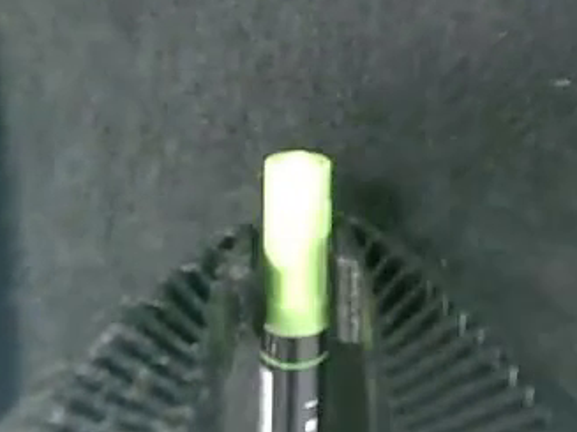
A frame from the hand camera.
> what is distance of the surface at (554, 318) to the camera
14.1 cm
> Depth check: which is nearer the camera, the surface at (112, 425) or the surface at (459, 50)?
the surface at (112, 425)
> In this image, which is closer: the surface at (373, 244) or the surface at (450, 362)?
the surface at (450, 362)
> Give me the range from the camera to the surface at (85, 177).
14.0 cm
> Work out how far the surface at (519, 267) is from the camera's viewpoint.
13.9 cm
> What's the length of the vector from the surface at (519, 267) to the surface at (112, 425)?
7.7 cm
